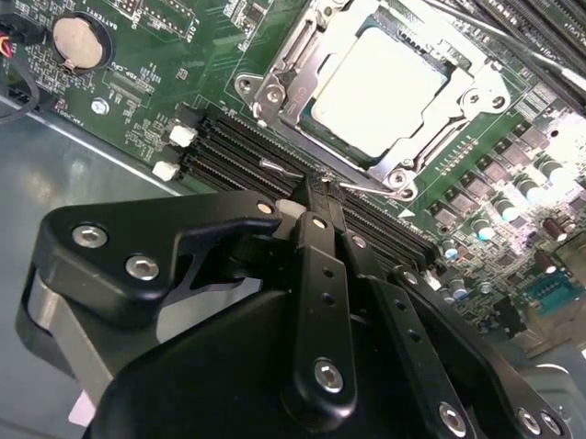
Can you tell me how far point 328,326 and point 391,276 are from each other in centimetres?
4.9

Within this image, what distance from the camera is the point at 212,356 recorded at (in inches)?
2.51

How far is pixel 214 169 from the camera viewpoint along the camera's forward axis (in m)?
0.18

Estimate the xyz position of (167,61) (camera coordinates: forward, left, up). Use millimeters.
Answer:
(155, 53, 68)

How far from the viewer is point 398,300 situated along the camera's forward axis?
0.313 feet

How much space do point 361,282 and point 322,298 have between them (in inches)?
0.93

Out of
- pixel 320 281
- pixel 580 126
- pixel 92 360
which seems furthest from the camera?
pixel 580 126

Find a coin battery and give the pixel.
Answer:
(77, 42)

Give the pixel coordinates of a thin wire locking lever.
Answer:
(274, 167)

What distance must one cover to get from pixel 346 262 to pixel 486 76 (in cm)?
10.1

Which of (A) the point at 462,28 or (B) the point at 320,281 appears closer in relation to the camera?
(B) the point at 320,281

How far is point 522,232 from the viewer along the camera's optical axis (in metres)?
0.19

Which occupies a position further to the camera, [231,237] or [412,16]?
[412,16]

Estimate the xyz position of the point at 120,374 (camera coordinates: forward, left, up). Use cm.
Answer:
(5.6, 2.6, -2.4)

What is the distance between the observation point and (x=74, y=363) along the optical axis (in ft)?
0.22

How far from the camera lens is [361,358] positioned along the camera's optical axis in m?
0.08

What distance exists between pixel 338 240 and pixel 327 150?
0.06 metres

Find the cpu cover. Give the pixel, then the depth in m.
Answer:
(463, 90), 0.148 m

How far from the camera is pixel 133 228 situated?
78 mm

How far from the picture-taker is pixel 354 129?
0.520 ft
